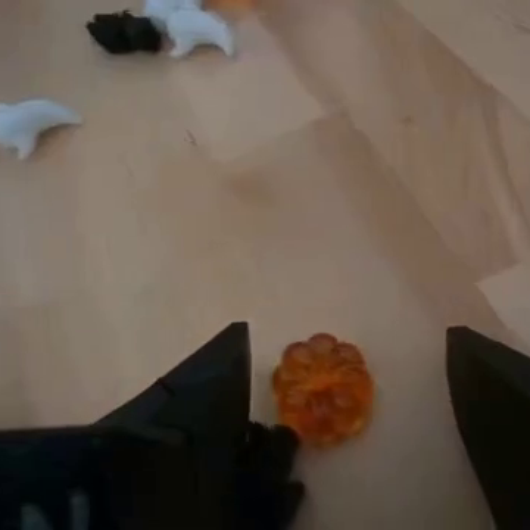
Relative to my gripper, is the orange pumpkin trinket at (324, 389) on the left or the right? Left.
